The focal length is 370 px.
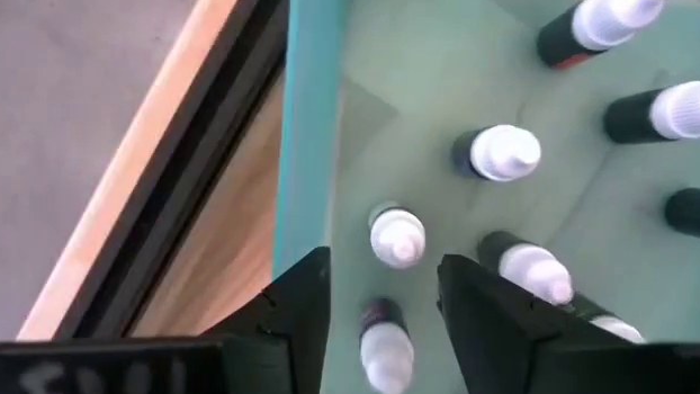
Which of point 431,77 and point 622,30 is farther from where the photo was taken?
point 431,77

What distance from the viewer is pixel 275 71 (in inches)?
5.75

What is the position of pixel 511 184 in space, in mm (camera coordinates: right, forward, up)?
(67, 150, 5)

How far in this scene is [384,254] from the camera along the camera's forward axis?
11.3 cm

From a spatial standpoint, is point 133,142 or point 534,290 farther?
point 133,142

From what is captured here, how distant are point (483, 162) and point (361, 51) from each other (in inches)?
2.69

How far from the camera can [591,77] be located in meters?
0.145

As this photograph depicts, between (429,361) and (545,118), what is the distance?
11.4 cm

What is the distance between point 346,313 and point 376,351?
43mm

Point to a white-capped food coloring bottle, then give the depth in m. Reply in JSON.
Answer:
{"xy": [386, 347], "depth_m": 0.114}

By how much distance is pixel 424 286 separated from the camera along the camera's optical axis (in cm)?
15.4

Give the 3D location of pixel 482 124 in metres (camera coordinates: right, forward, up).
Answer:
(0.054, 0.148, 0.030)

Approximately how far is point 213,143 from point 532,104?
0.418 feet

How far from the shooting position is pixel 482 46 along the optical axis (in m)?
0.146

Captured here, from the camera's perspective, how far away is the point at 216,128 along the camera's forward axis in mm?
136

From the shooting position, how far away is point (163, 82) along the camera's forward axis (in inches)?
5.72

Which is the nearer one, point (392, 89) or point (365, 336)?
point (365, 336)

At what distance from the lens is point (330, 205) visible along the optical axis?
152mm

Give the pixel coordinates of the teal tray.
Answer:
(308, 142)
